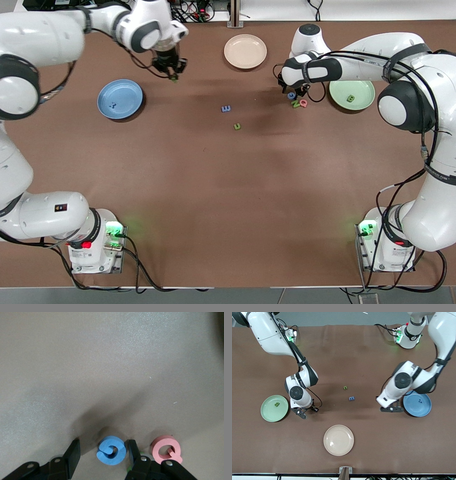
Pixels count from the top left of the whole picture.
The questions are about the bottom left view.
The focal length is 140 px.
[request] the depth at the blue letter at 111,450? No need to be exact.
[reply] It's roughly 15 centimeters from the lens.
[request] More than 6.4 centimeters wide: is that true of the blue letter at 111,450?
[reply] no
